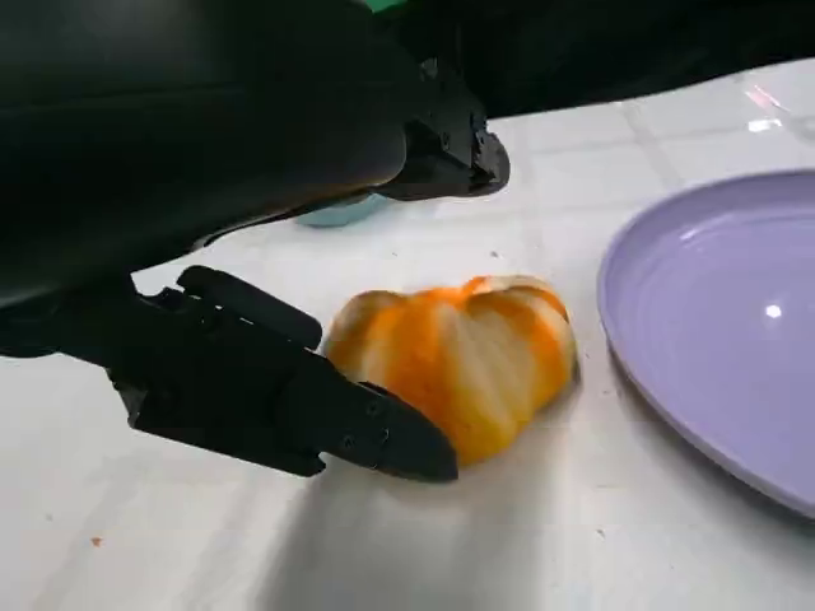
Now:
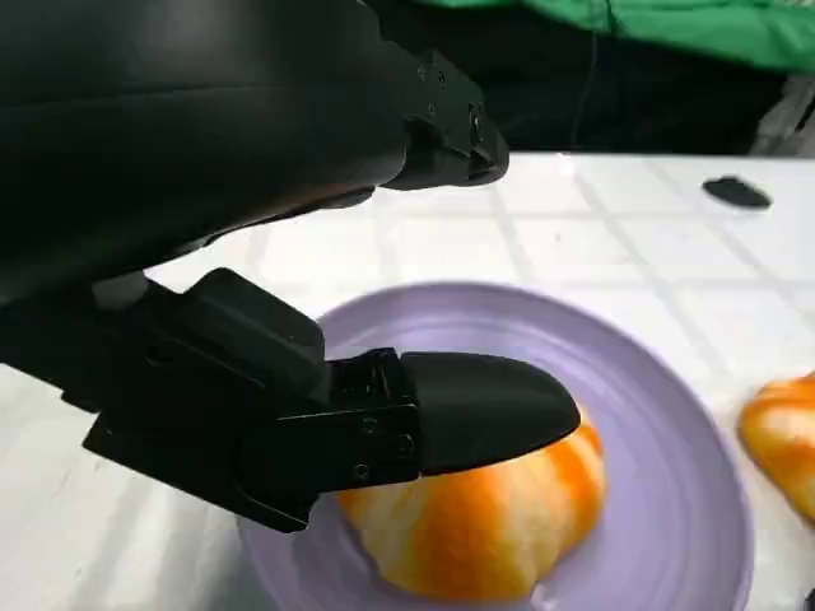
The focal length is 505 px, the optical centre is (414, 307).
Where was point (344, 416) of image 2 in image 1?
moved
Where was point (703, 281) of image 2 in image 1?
out of view
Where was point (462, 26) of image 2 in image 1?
out of view
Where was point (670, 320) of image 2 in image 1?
out of view
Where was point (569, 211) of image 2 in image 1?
out of view
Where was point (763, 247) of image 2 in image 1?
out of view
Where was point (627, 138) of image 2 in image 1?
out of view
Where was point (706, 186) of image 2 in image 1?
out of view
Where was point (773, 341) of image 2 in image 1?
out of view
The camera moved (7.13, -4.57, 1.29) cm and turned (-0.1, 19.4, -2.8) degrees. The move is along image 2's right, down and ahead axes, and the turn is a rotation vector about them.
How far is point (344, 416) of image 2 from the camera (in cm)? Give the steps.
In image 1: it moved, so can't triangulate
Estimated depth ≈ 9.7 cm
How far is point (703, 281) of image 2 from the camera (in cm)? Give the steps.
In image 1: out of view, so can't triangulate
Estimated depth ≈ 34.9 cm
